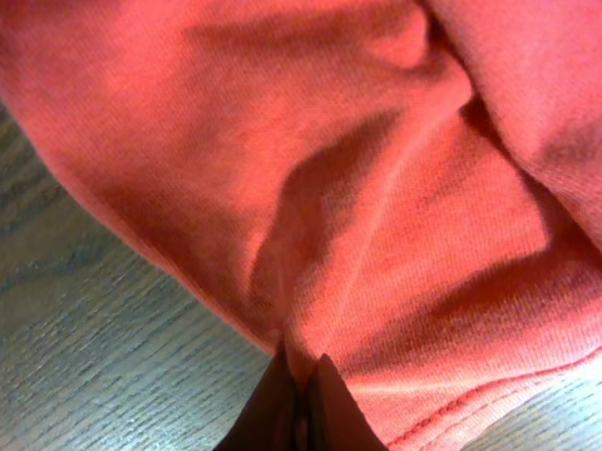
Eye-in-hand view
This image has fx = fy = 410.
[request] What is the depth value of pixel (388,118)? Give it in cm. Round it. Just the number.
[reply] 8
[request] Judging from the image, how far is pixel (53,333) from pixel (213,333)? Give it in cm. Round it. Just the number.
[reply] 4
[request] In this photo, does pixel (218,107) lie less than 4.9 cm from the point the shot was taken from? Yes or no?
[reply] No
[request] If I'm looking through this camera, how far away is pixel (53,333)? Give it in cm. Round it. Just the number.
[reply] 9
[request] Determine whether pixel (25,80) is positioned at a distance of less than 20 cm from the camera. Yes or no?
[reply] Yes
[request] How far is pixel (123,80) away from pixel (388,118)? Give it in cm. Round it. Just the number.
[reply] 5
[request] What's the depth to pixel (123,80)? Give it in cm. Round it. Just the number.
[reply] 8
